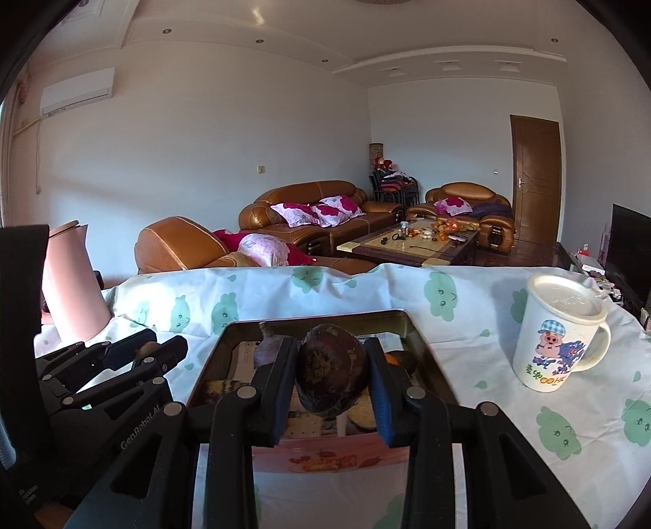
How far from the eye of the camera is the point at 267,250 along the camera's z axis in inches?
54.13

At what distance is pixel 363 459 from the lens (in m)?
0.14

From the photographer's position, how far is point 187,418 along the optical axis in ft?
0.21

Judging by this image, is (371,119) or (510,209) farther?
(371,119)

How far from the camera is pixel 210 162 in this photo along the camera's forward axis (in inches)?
86.95

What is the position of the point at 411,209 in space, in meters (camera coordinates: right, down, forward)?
(1.195, -1.019, 3.339)

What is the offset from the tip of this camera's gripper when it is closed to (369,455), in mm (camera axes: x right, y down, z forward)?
(26, 79, 6)

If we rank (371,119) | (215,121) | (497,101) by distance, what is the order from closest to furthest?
(215,121), (497,101), (371,119)

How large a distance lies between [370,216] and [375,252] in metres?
1.71

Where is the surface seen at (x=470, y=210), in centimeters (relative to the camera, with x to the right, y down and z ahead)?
(195.9, -96.2, 296.4)

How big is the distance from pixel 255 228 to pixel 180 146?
1.20 meters

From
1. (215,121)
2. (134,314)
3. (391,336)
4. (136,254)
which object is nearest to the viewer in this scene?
(391,336)

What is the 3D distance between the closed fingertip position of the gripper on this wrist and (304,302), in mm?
184

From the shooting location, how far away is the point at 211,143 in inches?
84.68

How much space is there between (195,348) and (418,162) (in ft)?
14.85

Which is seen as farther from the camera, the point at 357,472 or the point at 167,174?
the point at 167,174

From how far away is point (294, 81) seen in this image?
2.65 meters

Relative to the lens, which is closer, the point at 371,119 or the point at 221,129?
the point at 221,129

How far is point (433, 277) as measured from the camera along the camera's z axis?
0.30m

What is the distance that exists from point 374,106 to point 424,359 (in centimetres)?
506.0

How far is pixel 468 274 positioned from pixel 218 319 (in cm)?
34.5

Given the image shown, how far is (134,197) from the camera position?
1695mm

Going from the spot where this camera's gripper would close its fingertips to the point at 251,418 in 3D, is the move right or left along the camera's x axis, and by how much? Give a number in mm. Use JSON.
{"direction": "left", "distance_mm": 25}

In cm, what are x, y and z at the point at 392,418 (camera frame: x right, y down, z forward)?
(1.9, 4.2, 6.6)

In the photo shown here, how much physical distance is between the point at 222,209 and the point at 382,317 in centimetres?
263.0

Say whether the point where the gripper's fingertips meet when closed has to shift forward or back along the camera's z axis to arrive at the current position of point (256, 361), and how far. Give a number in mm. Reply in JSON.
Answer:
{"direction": "forward", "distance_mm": 94}

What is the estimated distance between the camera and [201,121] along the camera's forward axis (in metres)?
1.97
